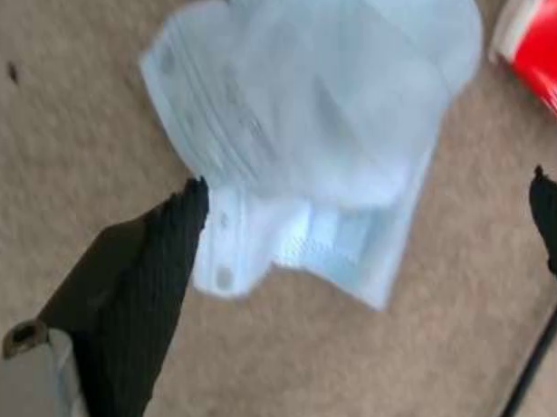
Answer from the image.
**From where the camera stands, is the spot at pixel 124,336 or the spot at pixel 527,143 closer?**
spot at pixel 124,336

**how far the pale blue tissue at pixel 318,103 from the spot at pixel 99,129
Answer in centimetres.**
6.9

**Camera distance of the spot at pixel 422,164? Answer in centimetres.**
17.5

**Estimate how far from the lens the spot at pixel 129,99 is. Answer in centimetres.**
14.1

